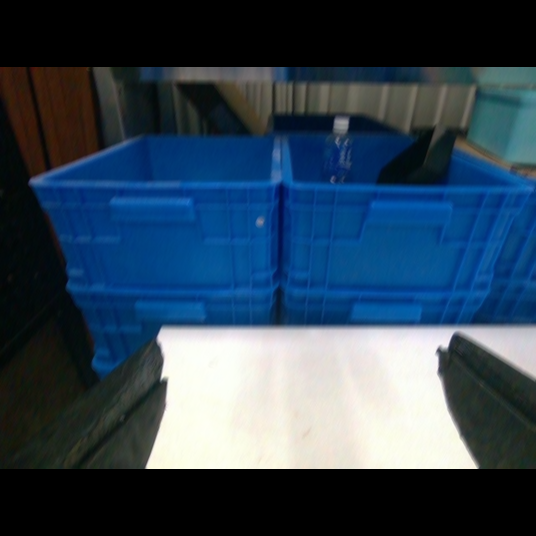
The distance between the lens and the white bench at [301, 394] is 0.397 metres.
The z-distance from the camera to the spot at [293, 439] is 0.346 metres.
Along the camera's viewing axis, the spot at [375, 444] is 0.341 metres out.
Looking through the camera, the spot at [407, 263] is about 0.468 metres away.
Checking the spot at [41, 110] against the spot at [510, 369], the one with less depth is the spot at [510, 369].
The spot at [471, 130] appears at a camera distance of 0.711 metres.
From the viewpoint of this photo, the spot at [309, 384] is 0.412 metres away.
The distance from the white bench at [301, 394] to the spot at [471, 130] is 0.666 metres.
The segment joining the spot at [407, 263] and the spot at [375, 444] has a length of 0.241 metres.
